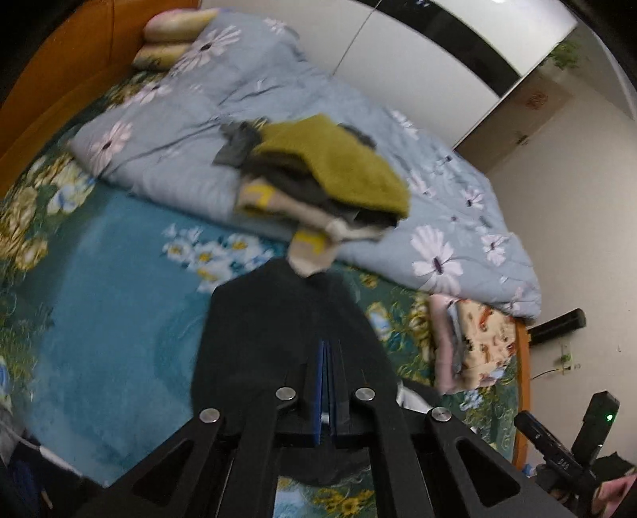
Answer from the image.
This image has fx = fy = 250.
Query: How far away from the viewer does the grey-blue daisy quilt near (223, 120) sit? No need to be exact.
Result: The depth is 58cm.
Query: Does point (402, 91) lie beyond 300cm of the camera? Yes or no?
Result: no
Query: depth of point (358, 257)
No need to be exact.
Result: The depth is 58cm.
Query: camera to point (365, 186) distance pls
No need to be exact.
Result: Maybe 48cm.
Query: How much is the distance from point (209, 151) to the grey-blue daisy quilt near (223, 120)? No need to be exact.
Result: Looks like 17cm.
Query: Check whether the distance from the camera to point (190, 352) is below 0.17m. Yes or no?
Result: no
